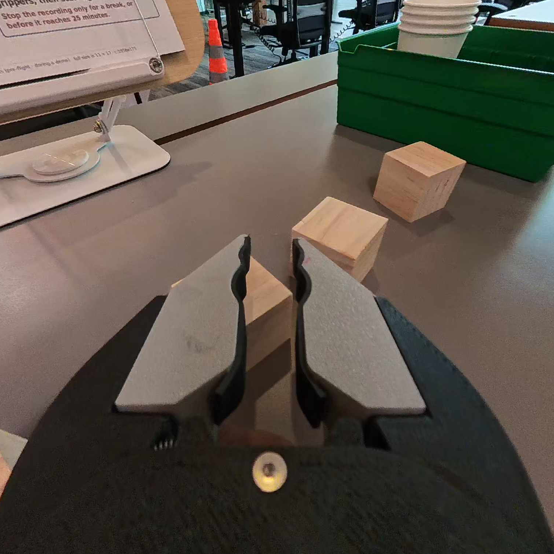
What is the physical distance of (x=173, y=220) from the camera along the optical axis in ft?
0.96

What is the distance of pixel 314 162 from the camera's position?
36.5 cm

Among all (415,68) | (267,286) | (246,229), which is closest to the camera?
(267,286)

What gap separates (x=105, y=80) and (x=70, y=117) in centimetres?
122.8

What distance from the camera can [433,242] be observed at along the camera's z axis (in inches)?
10.55

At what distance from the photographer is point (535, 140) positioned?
0.986 ft

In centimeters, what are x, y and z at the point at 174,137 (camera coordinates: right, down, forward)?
(-14.9, -20.5, 41.8)

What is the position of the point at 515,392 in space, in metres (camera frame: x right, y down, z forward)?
(0.142, 0.068, 0.181)

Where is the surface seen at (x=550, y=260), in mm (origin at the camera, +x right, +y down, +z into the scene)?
(232, -16, 252)

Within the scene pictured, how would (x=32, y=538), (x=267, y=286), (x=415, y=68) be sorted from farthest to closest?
(x=415, y=68), (x=267, y=286), (x=32, y=538)

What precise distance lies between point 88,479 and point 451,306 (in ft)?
0.77

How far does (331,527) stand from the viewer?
0.149 ft

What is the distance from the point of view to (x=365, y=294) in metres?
0.10

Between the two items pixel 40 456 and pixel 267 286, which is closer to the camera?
pixel 40 456

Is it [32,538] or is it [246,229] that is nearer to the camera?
[32,538]

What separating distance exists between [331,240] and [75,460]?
0.17m

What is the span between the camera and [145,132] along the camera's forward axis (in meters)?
0.43

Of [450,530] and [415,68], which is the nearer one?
[450,530]

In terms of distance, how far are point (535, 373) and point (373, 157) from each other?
286 mm

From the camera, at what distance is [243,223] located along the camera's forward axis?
0.29 meters

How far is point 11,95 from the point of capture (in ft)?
0.68

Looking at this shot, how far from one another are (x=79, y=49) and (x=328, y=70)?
1.823ft

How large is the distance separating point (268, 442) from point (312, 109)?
0.49 metres
